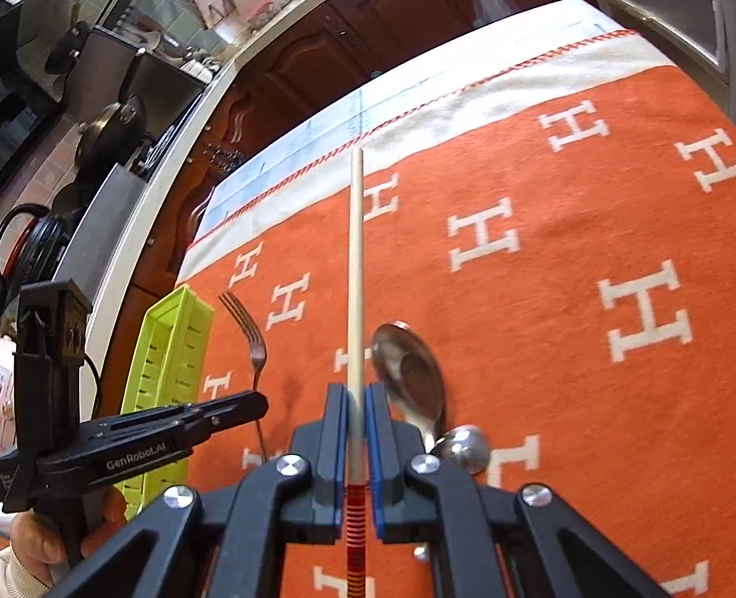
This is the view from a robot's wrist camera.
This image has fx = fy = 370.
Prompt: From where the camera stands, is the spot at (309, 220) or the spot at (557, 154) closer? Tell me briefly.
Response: The spot at (557, 154) is nearer.

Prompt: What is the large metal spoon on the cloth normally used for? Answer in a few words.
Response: Scooping or serving food

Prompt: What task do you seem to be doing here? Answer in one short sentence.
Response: I seem to be picking up tableware, probably to tidy it into the green basket.

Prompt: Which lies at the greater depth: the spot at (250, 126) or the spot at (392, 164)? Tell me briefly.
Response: The spot at (250, 126) is further away.

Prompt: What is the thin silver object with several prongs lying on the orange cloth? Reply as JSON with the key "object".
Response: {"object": "fork"}

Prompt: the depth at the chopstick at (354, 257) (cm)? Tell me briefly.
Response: Around 14.2 cm.

